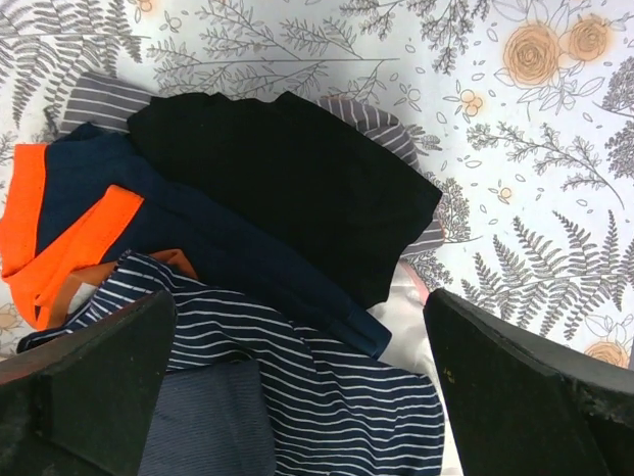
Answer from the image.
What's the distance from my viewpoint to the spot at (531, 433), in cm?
8.2 cm

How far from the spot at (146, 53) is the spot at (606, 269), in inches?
14.0 in

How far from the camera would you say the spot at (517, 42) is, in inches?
11.8 in

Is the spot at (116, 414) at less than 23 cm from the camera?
yes

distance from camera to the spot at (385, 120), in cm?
26.3 cm

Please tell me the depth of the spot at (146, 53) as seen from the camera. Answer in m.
0.270 m

